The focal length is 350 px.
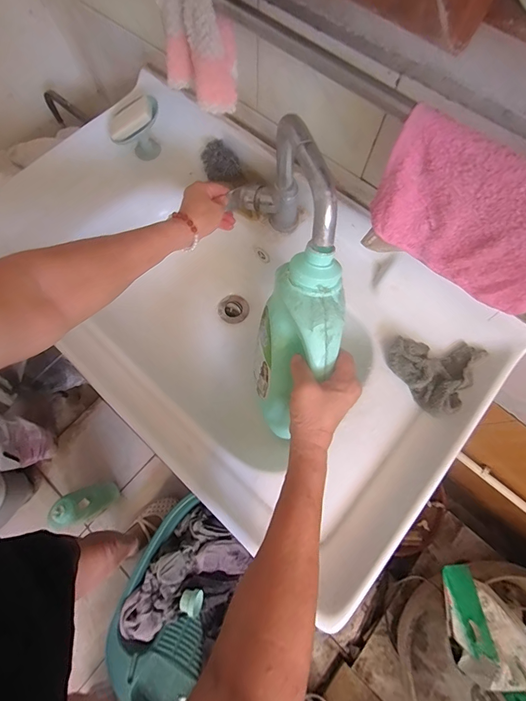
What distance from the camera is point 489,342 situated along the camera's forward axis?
0.512 meters

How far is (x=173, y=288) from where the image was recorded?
2.215 ft

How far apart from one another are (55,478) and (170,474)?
1.306 feet

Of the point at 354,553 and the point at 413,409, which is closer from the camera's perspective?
the point at 354,553

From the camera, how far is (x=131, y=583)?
40.46 inches

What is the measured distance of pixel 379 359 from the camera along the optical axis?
53.2 centimetres

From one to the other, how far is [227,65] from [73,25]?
58.9 centimetres

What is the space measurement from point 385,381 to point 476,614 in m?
0.772

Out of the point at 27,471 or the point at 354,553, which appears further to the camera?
the point at 27,471

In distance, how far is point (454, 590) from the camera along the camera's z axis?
0.940 m

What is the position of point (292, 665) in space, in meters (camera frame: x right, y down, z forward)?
(0.021, 0.230, 0.284)

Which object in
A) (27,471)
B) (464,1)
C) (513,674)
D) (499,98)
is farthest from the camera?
(27,471)

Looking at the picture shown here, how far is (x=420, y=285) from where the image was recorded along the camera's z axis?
531 mm

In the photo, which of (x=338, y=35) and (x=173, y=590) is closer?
(x=338, y=35)

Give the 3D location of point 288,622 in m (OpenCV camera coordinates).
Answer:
(0.019, 0.208, 0.295)

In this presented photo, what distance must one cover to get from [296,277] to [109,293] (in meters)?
0.205

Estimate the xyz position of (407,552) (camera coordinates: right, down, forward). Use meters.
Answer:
(0.448, 0.617, 1.177)

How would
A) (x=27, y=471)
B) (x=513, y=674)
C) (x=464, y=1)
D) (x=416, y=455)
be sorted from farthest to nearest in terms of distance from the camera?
(x=27, y=471) → (x=513, y=674) → (x=416, y=455) → (x=464, y=1)

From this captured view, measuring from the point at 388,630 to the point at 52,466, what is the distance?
1.195 meters

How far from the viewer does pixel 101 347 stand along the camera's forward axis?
2.121 ft

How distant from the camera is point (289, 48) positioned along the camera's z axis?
1.055ft

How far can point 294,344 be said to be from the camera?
43.6 cm

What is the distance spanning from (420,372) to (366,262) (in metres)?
0.192
